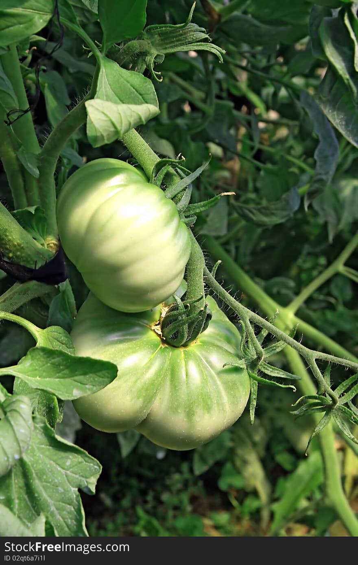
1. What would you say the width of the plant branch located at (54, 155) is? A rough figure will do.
about 10 millimeters
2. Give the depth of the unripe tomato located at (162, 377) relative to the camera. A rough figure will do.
about 438 millimeters
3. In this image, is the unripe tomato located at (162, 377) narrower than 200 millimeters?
yes
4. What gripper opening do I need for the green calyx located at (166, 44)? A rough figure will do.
about 28 millimeters
